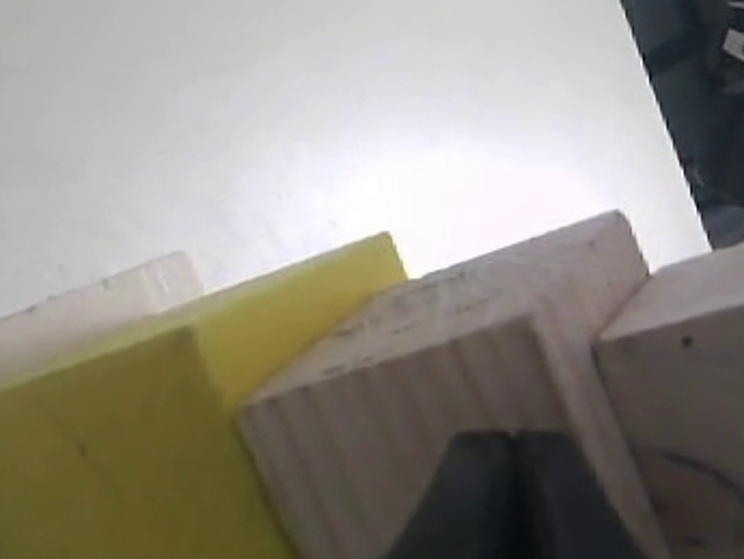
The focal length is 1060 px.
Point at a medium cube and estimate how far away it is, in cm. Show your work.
Pixel: (438, 385)
Edges: (249, 446), (609, 406)
Span in pixels = √((609 - 249)² + (446 - 406)²) = 362 px
Physical span ≈ 5.2 cm
Depth = focal length · physical span / span in pixels = 1060 · 5.2 / 362 = 15.2 cm
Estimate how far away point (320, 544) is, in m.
0.153
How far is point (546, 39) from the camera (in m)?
0.734
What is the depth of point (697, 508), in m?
0.142
